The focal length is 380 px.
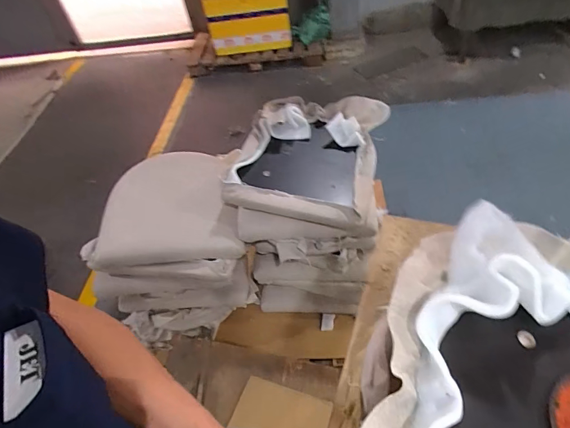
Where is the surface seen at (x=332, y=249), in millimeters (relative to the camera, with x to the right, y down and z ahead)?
(157, 117, 1242)

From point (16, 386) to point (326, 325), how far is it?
1414 millimetres

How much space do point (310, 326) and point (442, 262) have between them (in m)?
1.102

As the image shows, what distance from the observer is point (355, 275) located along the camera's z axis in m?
1.344

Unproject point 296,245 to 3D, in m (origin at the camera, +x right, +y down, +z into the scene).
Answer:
(0.037, 0.100, 1.215)

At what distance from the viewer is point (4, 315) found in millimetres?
234

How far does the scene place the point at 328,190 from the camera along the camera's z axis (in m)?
1.221

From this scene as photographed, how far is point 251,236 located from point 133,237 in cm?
42.3

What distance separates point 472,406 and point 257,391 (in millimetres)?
958

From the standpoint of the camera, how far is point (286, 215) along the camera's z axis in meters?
1.186

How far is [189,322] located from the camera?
4.800ft

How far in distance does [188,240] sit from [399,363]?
0.949 meters

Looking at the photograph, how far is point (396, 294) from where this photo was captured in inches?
20.05

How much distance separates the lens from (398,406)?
430 millimetres

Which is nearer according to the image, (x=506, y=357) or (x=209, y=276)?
(x=506, y=357)

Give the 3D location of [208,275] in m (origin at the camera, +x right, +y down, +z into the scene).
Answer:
(-0.241, 0.195, 1.230)

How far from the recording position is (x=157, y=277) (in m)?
1.290

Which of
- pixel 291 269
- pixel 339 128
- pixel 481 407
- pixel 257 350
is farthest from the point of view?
pixel 257 350

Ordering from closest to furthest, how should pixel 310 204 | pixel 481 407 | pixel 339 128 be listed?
pixel 481 407 → pixel 310 204 → pixel 339 128

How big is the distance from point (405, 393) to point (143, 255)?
103.9cm

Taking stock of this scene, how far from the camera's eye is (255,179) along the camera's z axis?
4.100ft

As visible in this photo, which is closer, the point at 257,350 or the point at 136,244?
the point at 136,244

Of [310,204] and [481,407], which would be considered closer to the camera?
[481,407]
